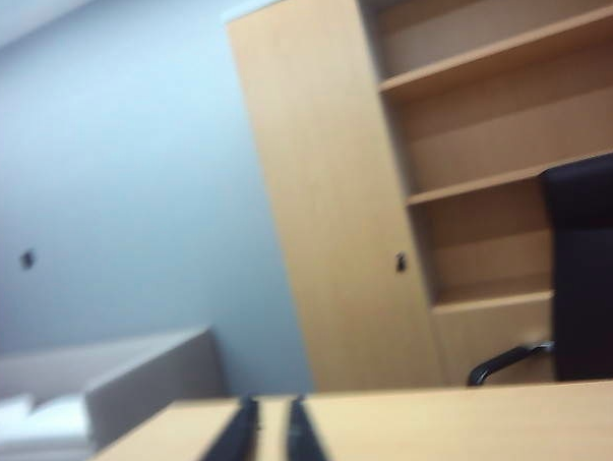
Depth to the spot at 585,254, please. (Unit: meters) Its depth is about 1.12m.
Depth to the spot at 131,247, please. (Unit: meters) Its depth is about 2.14m.
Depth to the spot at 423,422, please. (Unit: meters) Its depth is about 0.88m.
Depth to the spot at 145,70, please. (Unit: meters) Its depth is about 1.99m.
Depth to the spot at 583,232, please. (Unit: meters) Its depth is about 1.11m.
